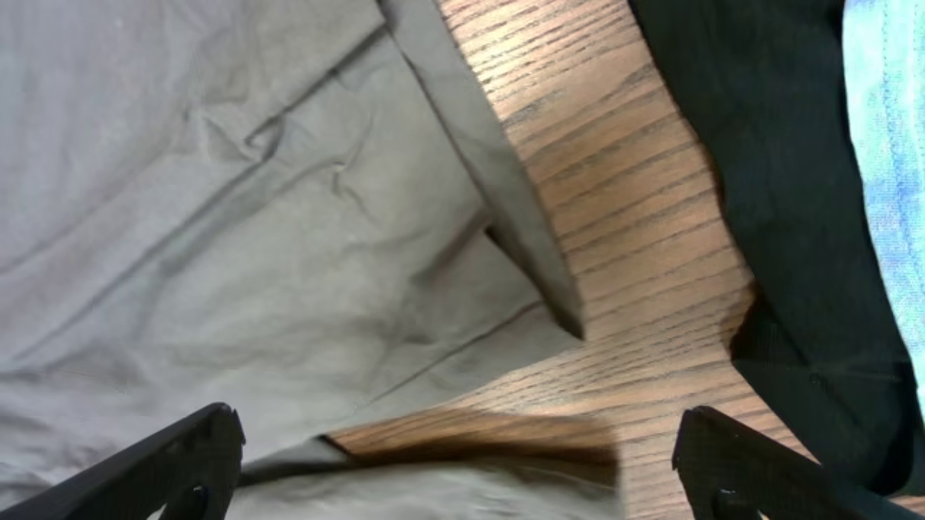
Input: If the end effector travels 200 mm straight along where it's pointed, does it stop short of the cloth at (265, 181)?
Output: no
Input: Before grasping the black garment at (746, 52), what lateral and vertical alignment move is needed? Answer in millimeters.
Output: right by 94 mm, up by 69 mm
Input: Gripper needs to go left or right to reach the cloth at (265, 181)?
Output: left
